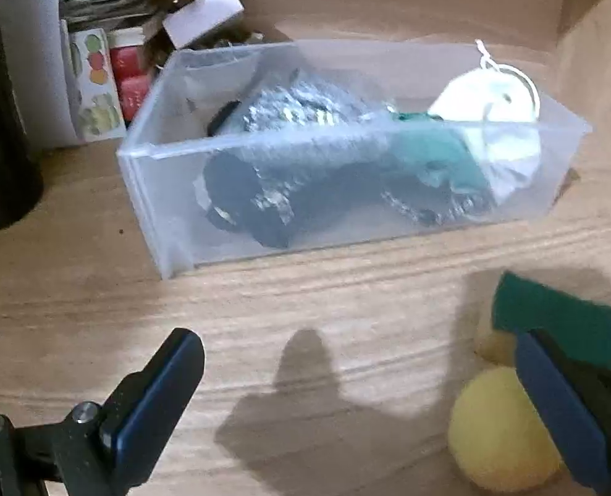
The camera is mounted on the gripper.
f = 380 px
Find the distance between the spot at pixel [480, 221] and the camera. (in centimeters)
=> 22
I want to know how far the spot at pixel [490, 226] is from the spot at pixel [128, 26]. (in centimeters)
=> 32
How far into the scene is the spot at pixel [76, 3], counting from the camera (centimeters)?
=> 21
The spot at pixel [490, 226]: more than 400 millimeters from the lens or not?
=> no
